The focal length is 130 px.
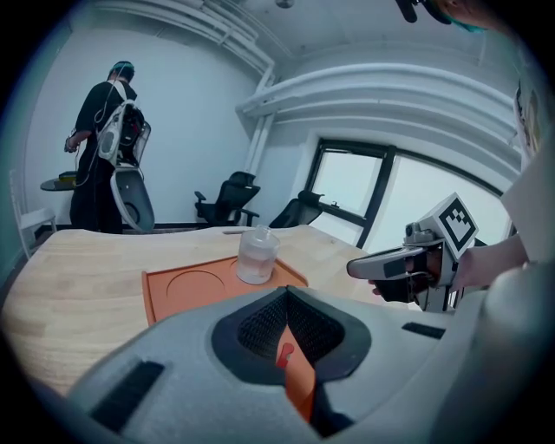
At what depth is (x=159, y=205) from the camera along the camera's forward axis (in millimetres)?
1381

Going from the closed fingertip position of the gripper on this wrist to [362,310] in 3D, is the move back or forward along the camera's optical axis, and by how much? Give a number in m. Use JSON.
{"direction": "back", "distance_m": 0.050}

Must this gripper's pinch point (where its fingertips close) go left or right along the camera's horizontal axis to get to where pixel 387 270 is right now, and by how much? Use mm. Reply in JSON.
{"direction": "right", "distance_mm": 124}

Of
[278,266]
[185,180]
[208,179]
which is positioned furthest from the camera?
[208,179]

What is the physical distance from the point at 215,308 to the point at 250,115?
7.939 feet

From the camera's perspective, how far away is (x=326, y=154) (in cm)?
158.2

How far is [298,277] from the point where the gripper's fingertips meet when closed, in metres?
0.15

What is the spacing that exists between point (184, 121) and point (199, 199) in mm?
1064

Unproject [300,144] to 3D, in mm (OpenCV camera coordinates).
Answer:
(246, -973, 1491)

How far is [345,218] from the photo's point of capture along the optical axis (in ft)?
4.70

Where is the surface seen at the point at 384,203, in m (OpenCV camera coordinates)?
(1.070, -0.193, 1.139)

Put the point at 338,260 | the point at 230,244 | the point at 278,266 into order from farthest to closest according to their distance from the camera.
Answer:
1. the point at 338,260
2. the point at 230,244
3. the point at 278,266

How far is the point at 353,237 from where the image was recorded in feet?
4.56

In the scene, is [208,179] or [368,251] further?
[208,179]

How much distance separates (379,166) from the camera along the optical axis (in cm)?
116.6

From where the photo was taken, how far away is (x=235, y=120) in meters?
1.65

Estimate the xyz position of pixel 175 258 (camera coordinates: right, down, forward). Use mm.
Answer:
(-268, 94, 275)

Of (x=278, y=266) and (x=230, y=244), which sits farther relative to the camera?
(x=230, y=244)

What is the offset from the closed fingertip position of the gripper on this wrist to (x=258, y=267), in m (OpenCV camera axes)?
(-0.042, 0.017, 0.085)

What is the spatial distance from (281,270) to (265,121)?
6.687 ft

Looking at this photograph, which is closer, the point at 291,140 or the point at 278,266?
the point at 278,266

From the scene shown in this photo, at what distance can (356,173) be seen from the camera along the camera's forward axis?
134.6 cm

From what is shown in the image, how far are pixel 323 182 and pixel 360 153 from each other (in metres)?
0.58

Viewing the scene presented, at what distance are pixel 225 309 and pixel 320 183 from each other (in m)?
1.78

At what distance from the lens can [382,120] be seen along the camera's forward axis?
865 millimetres

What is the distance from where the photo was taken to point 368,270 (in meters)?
0.15

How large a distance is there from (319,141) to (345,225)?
3.800 feet
